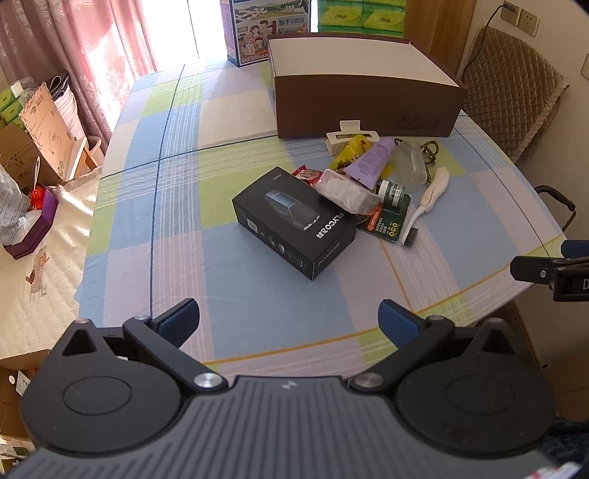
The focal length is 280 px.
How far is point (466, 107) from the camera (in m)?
0.873
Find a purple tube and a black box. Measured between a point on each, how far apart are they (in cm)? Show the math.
Purple tube: at (367, 168), depth ≈ 35.8 cm
Black box: at (299, 223), depth ≈ 30.0 cm
Offset in the image plane ≈ 12.3 cm
Depth offset = 35.8 - 30.0 = 5.8 cm
Total distance = √(offset in the image plane² + depth offset²) = √(12.3² + 5.8²) = 13.6 cm
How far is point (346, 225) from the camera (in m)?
0.299
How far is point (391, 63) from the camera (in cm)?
54.9
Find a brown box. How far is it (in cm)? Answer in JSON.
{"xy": [381, 82], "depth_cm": 36.3}
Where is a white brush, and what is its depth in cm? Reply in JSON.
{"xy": [440, 182], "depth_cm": 37.5}
